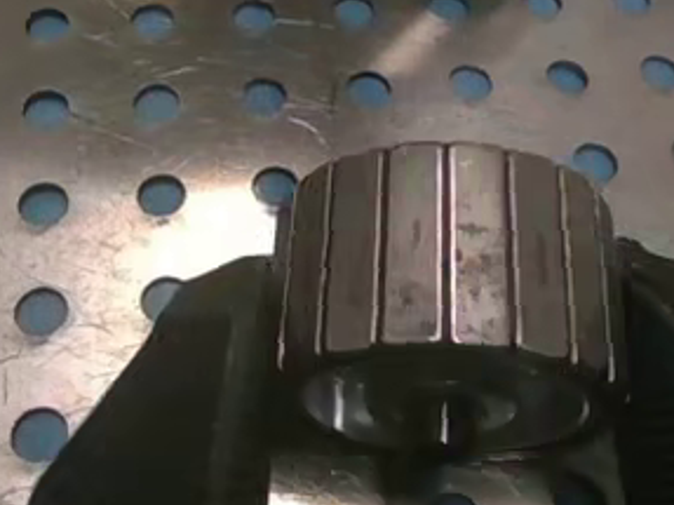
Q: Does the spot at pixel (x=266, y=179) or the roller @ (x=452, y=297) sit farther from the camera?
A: My answer is the spot at pixel (x=266, y=179).
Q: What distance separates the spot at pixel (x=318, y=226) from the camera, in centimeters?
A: Maybe 9.8 centimeters.
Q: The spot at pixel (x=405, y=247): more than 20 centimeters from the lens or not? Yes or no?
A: no
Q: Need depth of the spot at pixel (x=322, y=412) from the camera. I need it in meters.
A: Depth: 0.100 meters.
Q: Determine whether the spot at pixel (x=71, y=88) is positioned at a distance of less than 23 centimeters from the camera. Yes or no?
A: yes
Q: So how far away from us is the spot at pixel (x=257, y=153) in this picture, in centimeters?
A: The depth is 12.8 centimeters.
